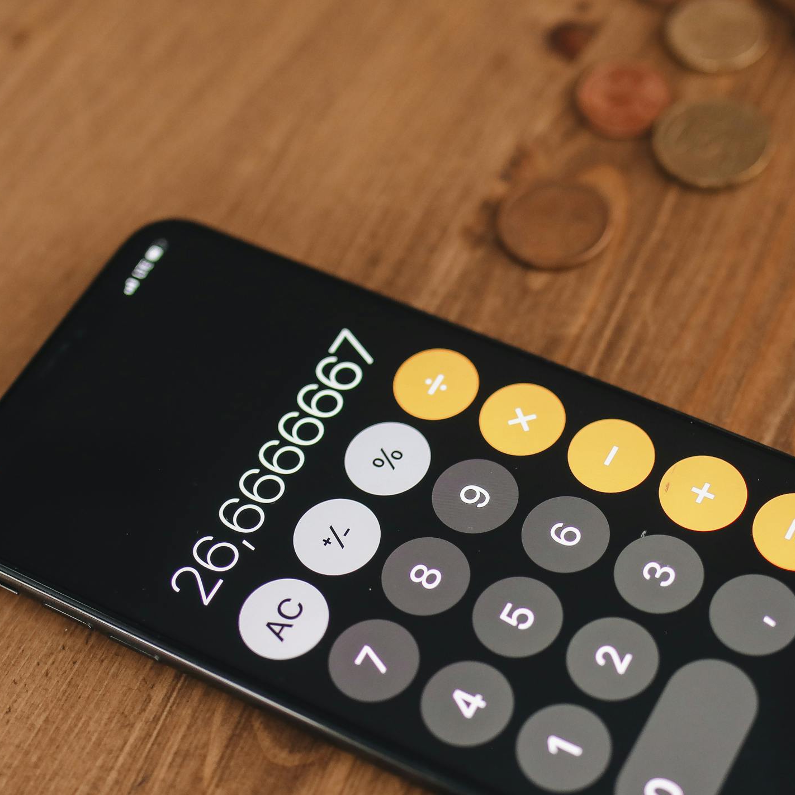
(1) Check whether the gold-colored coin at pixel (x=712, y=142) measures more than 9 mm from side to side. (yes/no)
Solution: yes
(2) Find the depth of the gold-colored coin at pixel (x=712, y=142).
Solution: It's roughly 24.9 cm from the lens.
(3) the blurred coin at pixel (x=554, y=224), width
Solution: Something like 1.9 cm.
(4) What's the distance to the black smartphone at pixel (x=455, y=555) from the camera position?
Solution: Roughly 21.8 cm from the viewpoint.
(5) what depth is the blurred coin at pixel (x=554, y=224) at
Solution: Roughly 24.6 cm from the viewpoint.
